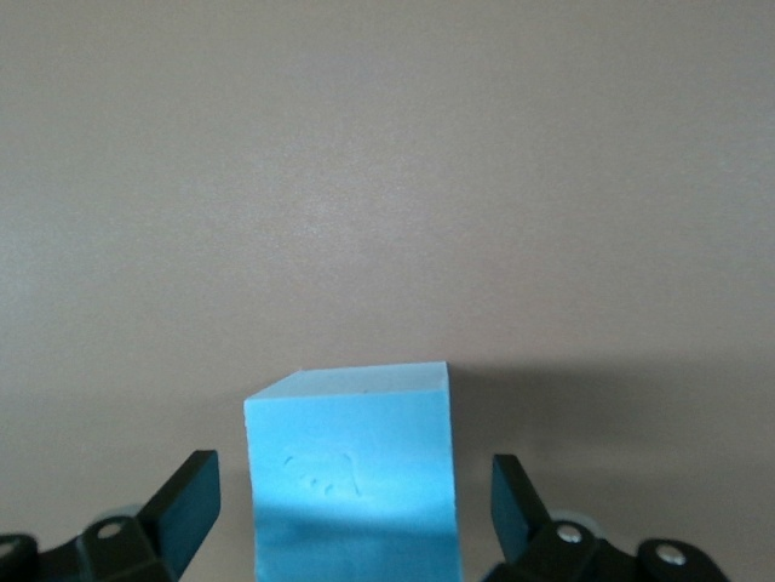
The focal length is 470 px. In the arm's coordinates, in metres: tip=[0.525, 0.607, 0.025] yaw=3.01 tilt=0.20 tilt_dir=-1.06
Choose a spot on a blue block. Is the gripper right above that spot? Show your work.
Blue block: at (354, 479)
Where the gripper would land: (359, 463)
Offset right in the picture: about 0.004 m
Offset up in the picture: about 0.003 m
Picture right, in the arm's axes = (cos(yaw), sin(yaw)) = (cos(3.01), sin(3.01)) = (-0.991, 0.131)
Picture up, in the arm's axes = (-sin(yaw), cos(yaw)) = (-0.131, -0.991)
Move = offset right * picture right + offset up * picture up = 0.004 * (-0.991, 0.131) + 0.003 * (-0.131, -0.991) = (-0.004, -0.002) m
New position = tip + move = (0.525, 0.607) + (-0.004, -0.002) = (0.521, 0.605) m
Length of the move = sqrt((-0.004)^2 + (-0.002)^2) = 0.004 m
Lined up (within 0.02 m)? 0.004 < 0.02, so yes
